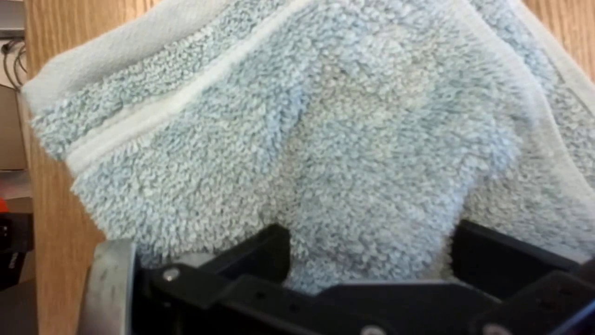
The camera is separated from the surface at 427,264 by 137 mm.
The camera is separated from the surface at 409,259 by 134 mm.
The camera is separated from the surface at 559,200 by 136 mm.
The camera is separated from the surface at 579,36 by 154 mm.
The camera is separated from the surface at 123,51 by 135 mm.
The camera is separated from the surface at 519,75 by 137 mm.
